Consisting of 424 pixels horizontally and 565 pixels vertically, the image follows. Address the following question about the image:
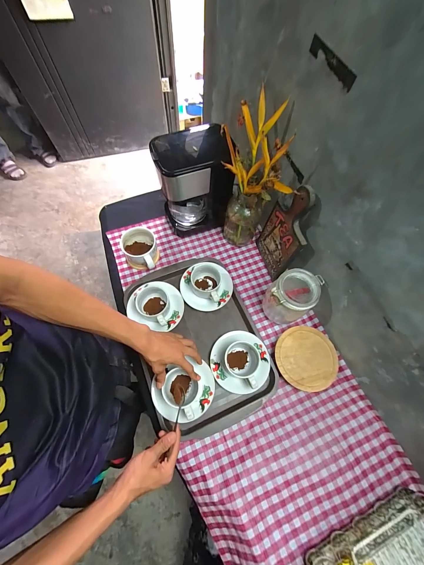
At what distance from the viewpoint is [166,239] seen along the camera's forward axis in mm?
720

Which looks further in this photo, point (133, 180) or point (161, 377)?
point (133, 180)

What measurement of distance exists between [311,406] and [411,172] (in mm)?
502

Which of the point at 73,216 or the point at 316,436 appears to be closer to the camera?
the point at 316,436

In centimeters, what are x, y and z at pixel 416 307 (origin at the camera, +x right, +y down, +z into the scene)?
(32.4, 4.0, 36.2)

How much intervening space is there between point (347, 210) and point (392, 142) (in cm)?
11.8

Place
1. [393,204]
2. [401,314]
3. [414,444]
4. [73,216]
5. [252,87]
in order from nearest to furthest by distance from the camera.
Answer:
[393,204]
[401,314]
[414,444]
[252,87]
[73,216]

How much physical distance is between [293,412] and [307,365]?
11.3cm

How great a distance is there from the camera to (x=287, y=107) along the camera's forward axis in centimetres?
47.8

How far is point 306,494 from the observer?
46.0 cm

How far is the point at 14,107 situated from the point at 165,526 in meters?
2.170

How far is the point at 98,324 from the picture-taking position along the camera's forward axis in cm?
37.6

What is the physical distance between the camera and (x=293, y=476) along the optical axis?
470 mm

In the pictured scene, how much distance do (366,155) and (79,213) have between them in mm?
1602

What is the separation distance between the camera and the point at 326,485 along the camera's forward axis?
1.519ft

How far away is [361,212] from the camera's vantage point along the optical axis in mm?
401

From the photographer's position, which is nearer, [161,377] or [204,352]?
[161,377]

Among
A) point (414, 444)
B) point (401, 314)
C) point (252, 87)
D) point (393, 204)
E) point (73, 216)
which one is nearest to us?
point (393, 204)

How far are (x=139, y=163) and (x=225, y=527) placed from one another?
181.5 cm

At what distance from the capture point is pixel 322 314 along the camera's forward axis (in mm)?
597

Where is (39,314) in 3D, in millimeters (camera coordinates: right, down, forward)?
(-250, 47, 331)

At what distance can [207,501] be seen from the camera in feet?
1.542

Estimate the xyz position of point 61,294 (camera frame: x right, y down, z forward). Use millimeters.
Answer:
(-220, 17, 334)
